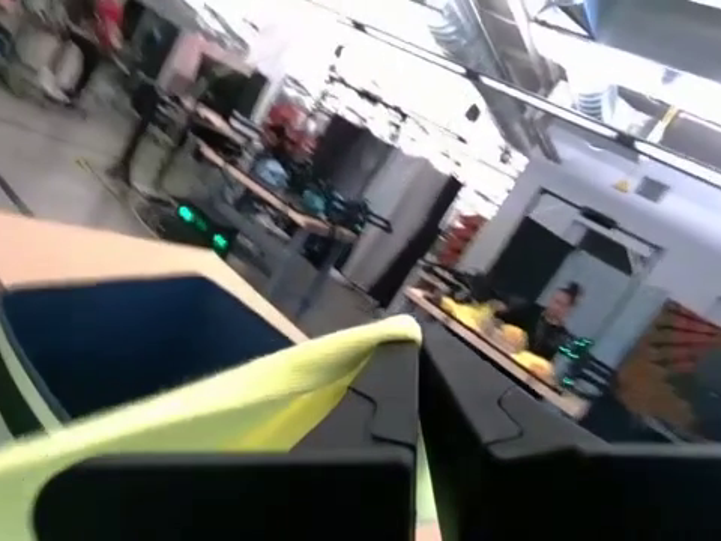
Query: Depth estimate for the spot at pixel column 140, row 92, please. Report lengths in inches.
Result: 181.8in
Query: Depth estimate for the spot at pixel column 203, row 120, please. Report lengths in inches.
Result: 162.9in
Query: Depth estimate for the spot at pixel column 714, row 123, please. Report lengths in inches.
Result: 149.0in
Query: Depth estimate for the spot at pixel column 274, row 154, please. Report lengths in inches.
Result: 163.3in
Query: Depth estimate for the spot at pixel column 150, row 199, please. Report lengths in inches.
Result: 166.4in
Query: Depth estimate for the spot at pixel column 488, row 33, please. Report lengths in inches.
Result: 159.2in
